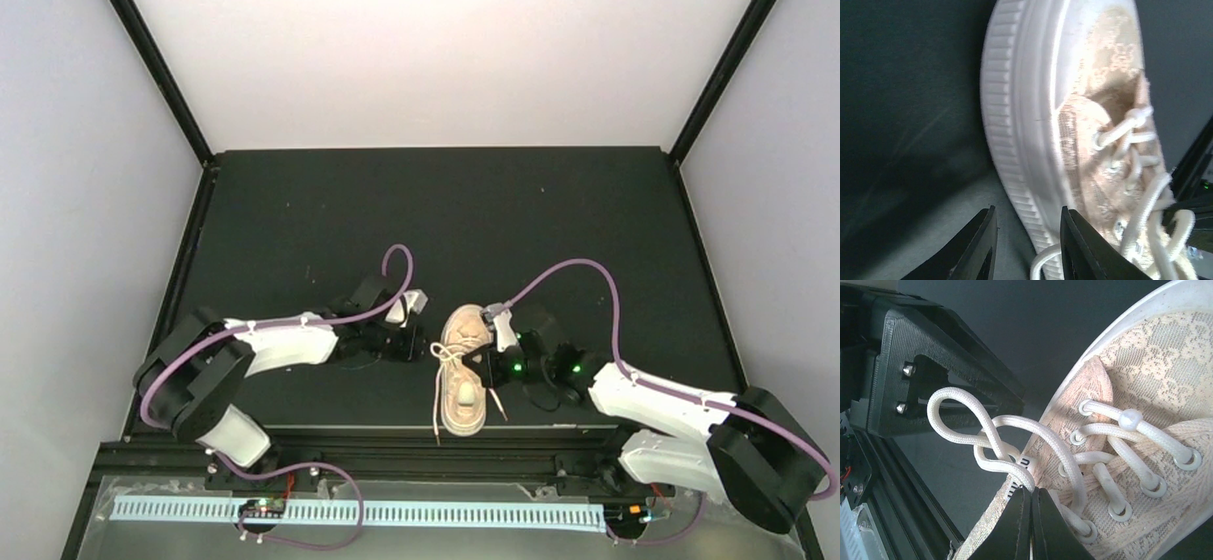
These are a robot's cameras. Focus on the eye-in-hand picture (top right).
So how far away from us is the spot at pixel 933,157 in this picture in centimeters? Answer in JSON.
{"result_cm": 10.6}
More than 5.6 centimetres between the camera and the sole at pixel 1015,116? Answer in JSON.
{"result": true}
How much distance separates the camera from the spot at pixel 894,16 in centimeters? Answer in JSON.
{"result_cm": 9.3}
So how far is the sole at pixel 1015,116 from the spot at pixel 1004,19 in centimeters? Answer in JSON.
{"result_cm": 4.3}
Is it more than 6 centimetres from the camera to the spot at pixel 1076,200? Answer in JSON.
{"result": true}
